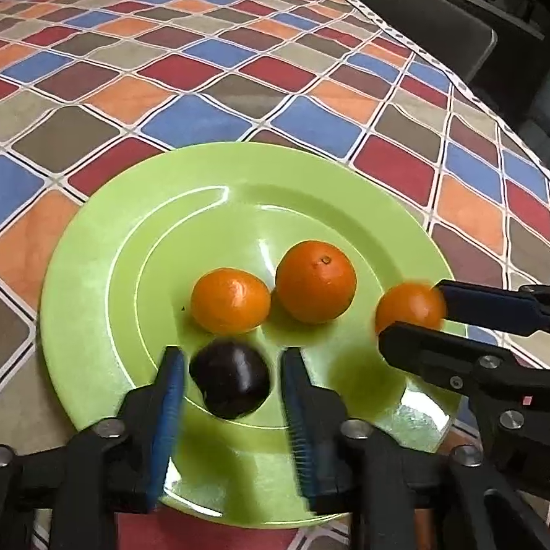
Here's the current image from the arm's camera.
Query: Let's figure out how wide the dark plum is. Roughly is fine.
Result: 2 cm
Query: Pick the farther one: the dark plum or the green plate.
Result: the green plate
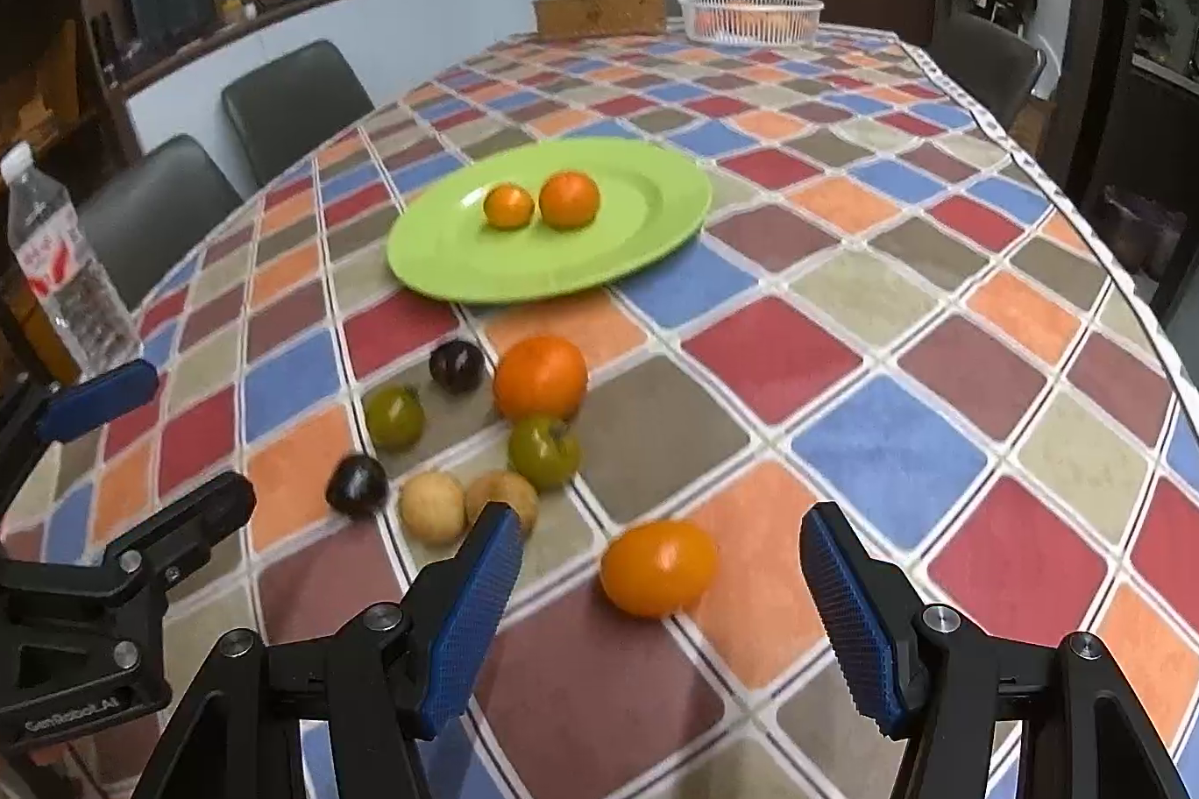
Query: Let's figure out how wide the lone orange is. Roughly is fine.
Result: 4 cm
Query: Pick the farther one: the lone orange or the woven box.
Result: the woven box
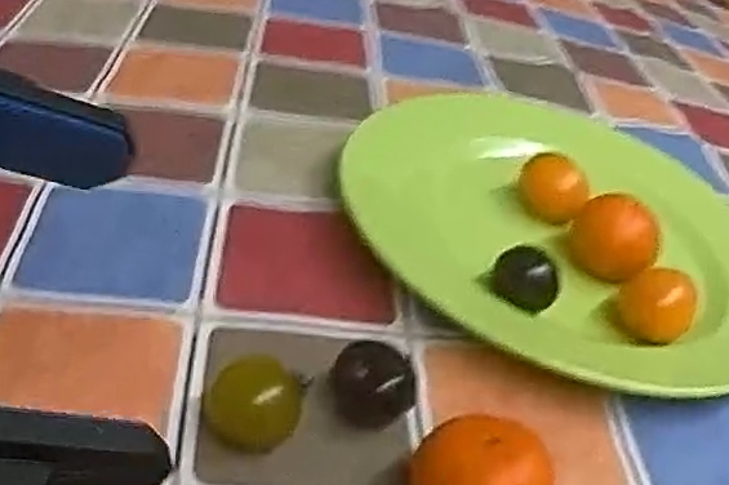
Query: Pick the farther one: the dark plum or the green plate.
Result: the green plate
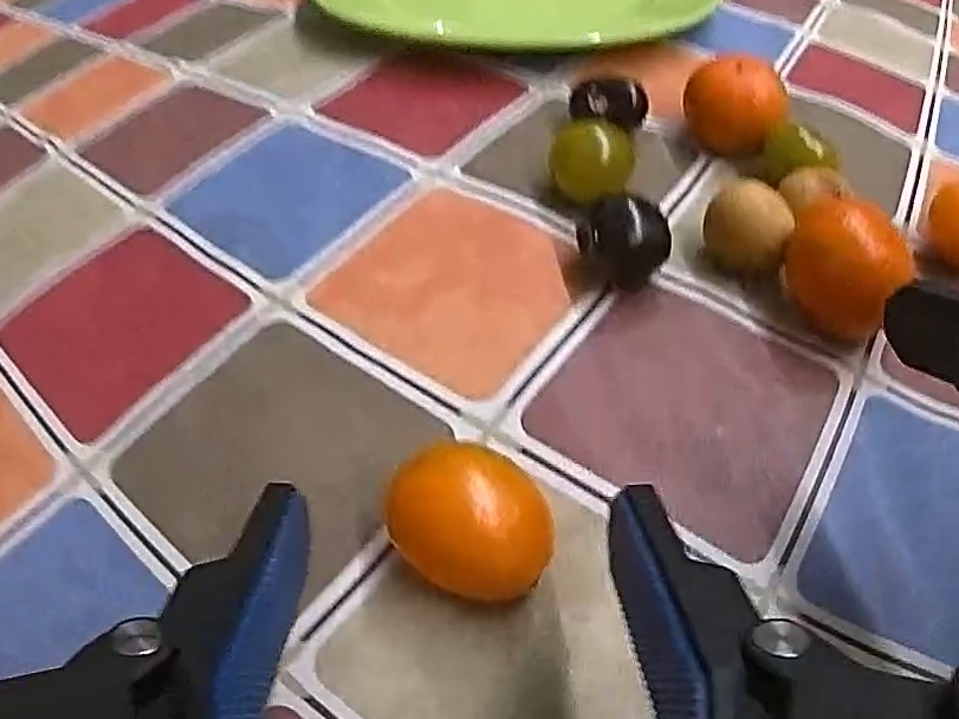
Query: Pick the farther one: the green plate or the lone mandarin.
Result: the green plate
